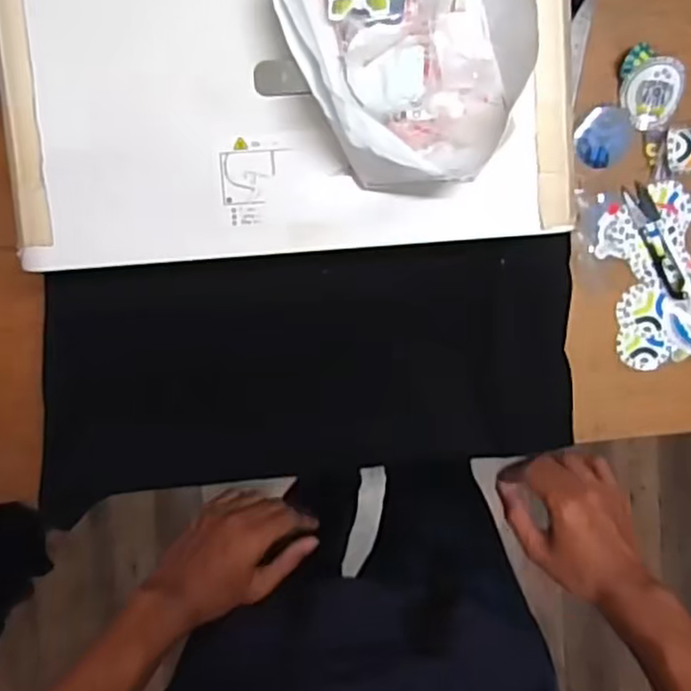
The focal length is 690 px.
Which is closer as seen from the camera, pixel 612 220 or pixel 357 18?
pixel 357 18

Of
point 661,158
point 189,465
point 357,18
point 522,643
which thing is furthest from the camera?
point 189,465

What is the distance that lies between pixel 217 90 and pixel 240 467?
1.367 ft

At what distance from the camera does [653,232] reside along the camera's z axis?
66.9cm

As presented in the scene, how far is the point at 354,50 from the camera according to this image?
46.2 cm

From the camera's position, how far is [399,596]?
56.0 cm

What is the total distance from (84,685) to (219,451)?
0.965 feet

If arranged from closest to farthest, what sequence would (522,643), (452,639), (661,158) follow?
1. (452,639)
2. (522,643)
3. (661,158)

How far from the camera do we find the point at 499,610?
618 mm

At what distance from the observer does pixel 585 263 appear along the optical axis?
0.672 metres

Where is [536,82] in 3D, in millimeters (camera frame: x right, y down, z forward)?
(133, -185, 484)

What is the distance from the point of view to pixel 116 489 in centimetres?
68.9

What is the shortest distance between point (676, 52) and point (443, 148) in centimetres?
32.3

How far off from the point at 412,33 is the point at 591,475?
15.62 inches

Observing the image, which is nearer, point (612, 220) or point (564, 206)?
point (564, 206)

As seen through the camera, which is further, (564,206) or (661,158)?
(661,158)

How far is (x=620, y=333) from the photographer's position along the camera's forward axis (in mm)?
682

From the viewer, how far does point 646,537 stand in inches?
60.82

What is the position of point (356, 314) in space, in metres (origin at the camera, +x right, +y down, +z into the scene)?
(0.011, -0.035, 0.764)

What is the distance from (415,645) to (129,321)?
1.265 ft

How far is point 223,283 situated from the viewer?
2.337ft

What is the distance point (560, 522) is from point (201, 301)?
398 millimetres

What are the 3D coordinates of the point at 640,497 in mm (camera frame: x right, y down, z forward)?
(642, 329, 1526)
